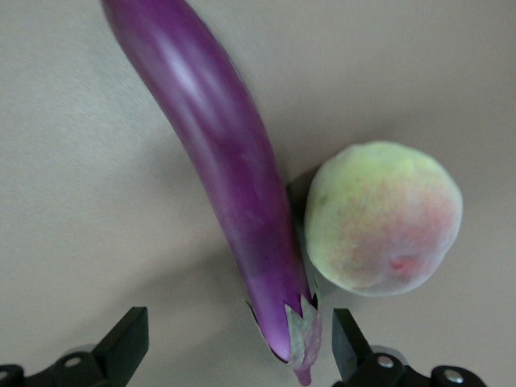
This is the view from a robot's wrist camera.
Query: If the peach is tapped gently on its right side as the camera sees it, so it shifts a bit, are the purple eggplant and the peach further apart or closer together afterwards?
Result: Closer together
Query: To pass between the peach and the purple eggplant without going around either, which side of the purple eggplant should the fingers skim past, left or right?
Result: Right
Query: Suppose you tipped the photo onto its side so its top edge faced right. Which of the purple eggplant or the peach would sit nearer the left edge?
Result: The peach
